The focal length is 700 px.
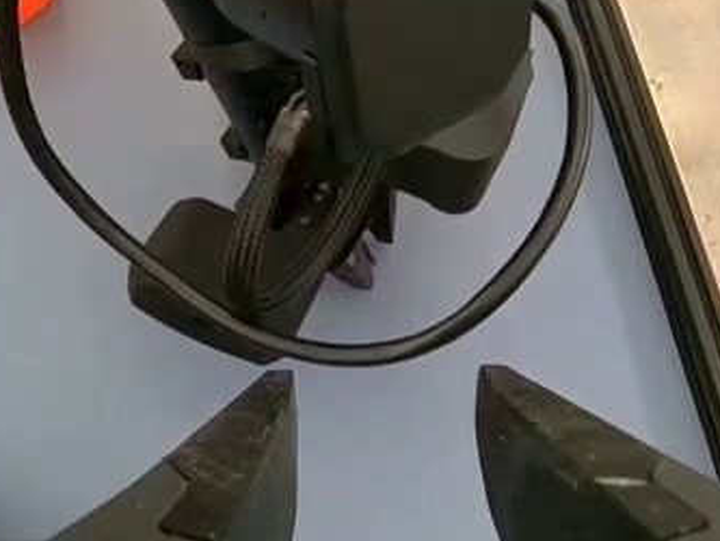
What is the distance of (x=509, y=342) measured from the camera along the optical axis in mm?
354

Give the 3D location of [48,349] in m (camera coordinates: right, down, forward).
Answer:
(-0.141, 0.036, 0.309)

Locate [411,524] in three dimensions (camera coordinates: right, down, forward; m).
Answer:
(0.023, 0.112, 0.312)

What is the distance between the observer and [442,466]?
32.4cm

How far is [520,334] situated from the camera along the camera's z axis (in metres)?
0.357

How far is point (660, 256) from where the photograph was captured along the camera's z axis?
38.0cm

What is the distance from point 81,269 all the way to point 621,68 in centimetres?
31.7

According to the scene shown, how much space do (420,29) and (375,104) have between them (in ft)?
0.061

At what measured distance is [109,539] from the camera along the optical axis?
57mm

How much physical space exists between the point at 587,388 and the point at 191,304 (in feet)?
0.688

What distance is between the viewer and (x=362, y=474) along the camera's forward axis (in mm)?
316

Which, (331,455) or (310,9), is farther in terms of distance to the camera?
(331,455)

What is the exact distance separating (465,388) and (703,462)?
0.398 feet

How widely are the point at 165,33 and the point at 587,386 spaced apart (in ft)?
0.948

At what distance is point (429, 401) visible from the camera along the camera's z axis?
335 millimetres

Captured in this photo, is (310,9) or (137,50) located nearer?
(310,9)

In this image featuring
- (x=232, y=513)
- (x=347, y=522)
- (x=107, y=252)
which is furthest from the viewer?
(x=107, y=252)

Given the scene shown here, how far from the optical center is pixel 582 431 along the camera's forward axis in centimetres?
8.3

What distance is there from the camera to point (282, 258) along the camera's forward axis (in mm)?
248

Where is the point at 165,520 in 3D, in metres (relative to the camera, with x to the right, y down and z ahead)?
(-0.017, 0.022, 0.061)

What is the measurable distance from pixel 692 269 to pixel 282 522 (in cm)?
33.5

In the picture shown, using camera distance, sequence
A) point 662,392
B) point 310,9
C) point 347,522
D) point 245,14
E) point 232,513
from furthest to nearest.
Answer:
point 662,392
point 347,522
point 245,14
point 310,9
point 232,513

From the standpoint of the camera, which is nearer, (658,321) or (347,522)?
(347,522)
